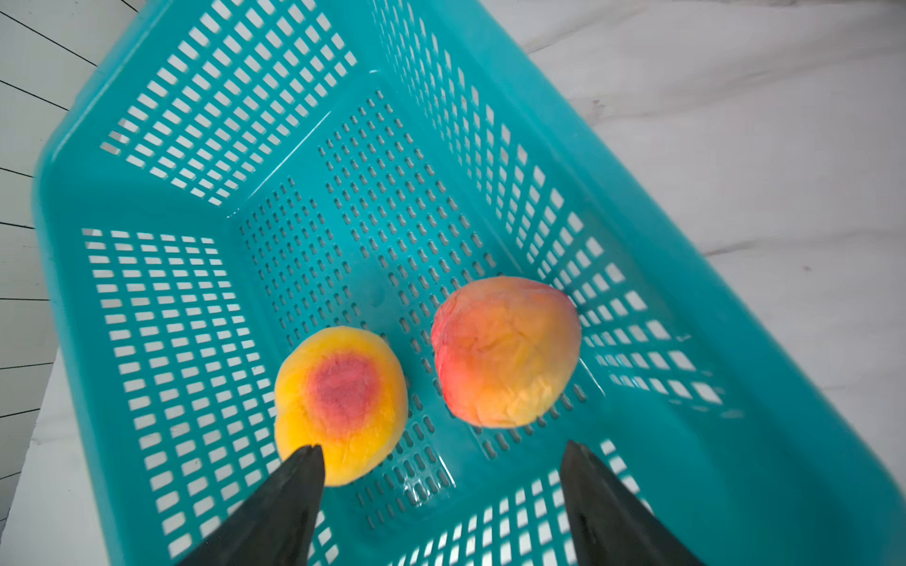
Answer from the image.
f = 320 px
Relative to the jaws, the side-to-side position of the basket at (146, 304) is 0.20 m left.
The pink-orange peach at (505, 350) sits 0.05 m from the gripper's fingertips.
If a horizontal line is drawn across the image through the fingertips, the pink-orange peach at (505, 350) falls above it.
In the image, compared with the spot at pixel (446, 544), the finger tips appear higher.
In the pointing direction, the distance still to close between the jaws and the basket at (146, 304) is 0.12 m.
